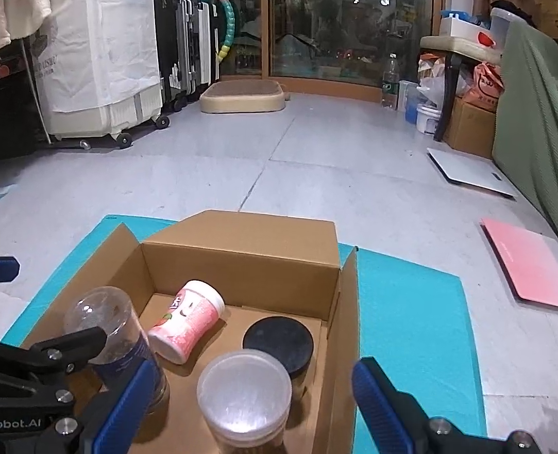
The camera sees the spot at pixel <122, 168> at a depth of 31 inches.
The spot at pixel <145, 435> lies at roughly 9 inches from the camera.
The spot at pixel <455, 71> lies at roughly 39 inches from the camera.
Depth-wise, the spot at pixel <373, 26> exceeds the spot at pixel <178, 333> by 59 inches.
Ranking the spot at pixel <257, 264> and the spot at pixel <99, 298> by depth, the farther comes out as the spot at pixel <257, 264>.
